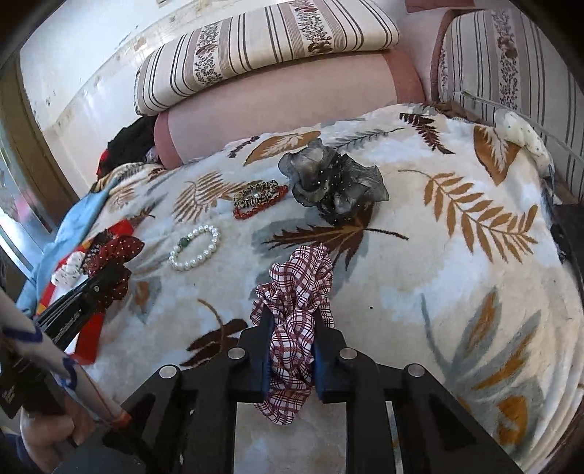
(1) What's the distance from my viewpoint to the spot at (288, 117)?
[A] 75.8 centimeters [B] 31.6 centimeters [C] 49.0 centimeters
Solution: C
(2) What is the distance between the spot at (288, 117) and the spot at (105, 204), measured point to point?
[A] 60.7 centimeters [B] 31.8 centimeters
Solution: A
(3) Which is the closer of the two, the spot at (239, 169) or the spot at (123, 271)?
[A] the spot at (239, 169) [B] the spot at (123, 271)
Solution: B
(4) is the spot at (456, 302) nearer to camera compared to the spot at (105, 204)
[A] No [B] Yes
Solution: B
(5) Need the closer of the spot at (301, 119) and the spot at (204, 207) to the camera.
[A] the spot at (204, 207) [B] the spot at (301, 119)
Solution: A
